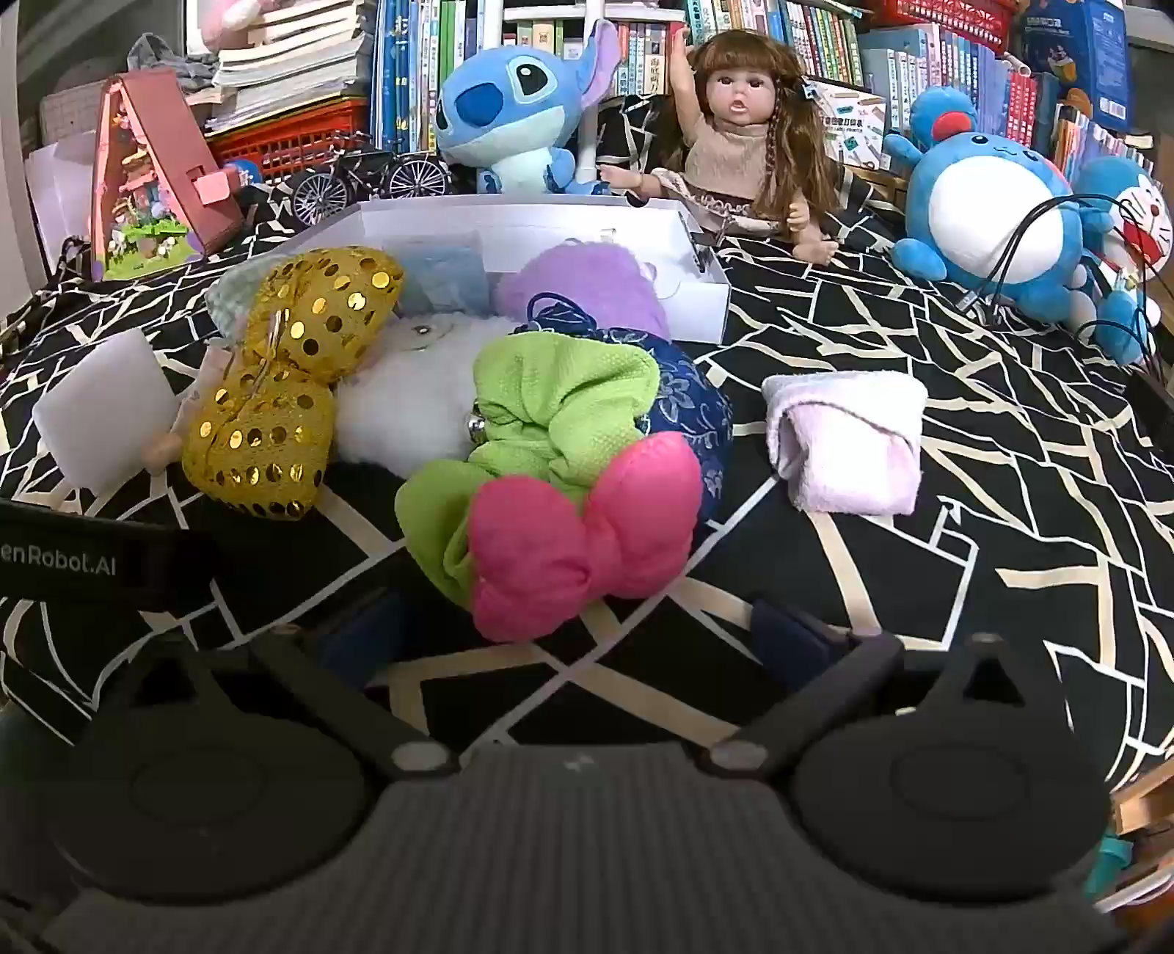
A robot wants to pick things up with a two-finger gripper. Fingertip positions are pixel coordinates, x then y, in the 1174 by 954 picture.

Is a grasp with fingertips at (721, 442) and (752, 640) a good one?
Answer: No

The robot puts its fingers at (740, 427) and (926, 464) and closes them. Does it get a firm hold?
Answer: Yes

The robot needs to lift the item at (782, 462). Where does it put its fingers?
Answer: [[736, 403], [936, 486]]

